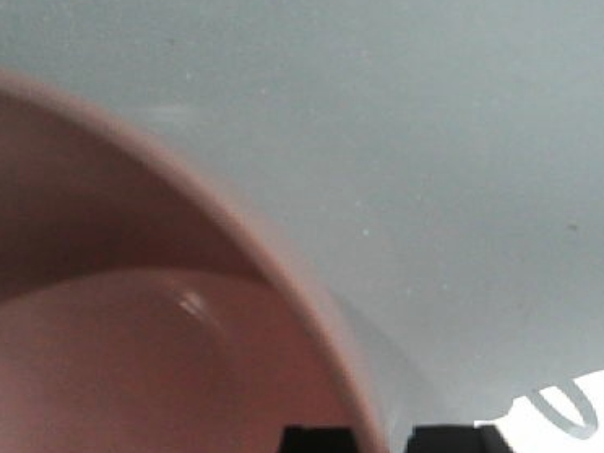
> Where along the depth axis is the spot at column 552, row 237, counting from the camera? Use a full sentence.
In this image, the depth of the spot at column 552, row 237 is roughly 16.6 centimetres.
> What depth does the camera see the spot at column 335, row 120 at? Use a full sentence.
From where the picture was taken, the spot at column 335, row 120 is about 17.0 centimetres away.
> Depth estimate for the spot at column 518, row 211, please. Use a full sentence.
Seen from the camera, the spot at column 518, row 211 lies at a depth of 16.7 centimetres.
